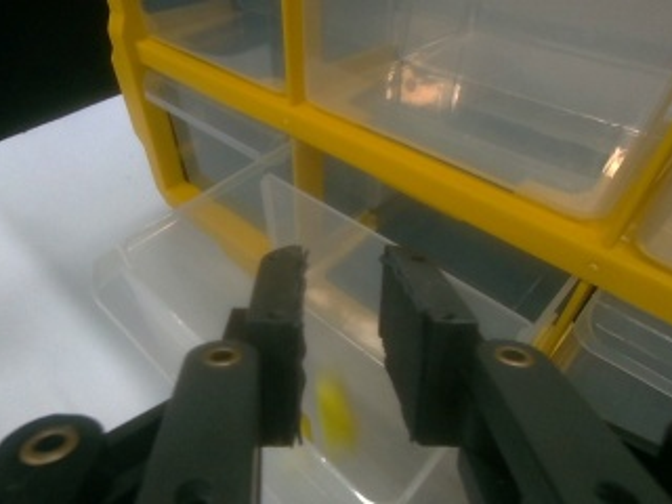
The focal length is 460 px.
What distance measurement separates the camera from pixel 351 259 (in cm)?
18.0

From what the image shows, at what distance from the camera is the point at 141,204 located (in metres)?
0.330

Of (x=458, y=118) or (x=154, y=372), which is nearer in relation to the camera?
(x=458, y=118)

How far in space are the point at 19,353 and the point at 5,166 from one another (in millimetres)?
208

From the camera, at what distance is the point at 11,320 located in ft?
0.827

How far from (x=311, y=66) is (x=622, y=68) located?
10.1cm

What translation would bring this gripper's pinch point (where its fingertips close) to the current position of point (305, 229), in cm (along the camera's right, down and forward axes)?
(-1.3, -1.6, 7.5)

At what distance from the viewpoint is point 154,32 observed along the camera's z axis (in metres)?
0.235

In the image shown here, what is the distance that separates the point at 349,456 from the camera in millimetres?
203

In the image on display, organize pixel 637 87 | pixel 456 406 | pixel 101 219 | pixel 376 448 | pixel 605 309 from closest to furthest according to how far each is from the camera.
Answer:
pixel 456 406 → pixel 637 87 → pixel 605 309 → pixel 376 448 → pixel 101 219

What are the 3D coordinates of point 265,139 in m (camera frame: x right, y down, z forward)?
(-0.031, -0.050, 0.200)

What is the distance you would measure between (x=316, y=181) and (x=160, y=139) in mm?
138

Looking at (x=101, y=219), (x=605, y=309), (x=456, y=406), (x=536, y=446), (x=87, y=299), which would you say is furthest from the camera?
(x=101, y=219)

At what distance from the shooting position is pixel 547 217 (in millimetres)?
135

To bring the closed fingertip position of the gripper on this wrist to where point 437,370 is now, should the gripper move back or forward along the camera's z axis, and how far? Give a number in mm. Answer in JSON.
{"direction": "back", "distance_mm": 31}

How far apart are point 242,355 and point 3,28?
17.58 inches

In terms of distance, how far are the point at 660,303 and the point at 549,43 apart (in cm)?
7.1

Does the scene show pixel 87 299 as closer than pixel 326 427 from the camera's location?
No

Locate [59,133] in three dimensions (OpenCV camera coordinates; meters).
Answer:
(-0.255, -0.110, 0.401)

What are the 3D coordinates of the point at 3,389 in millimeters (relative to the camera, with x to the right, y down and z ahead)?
(-171, 71, 221)

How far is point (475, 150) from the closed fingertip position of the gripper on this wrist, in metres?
0.066

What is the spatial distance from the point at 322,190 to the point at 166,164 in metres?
0.143

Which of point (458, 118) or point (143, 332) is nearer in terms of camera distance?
point (458, 118)

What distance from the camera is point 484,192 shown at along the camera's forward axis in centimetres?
14.6

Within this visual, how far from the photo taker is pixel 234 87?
7.96 inches

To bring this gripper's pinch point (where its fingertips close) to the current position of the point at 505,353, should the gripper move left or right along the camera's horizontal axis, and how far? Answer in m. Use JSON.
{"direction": "right", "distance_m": 0.027}

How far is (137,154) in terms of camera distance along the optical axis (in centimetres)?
37.9
